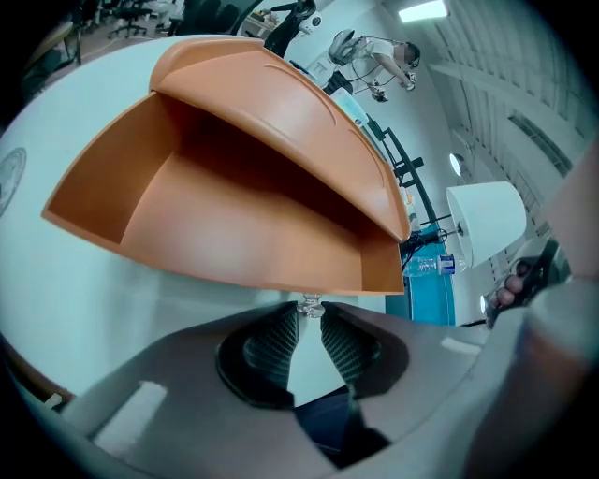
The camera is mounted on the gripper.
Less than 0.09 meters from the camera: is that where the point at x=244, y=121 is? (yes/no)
Yes.

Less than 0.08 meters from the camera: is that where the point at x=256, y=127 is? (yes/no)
Yes.

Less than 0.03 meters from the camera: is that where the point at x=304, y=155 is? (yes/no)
No.

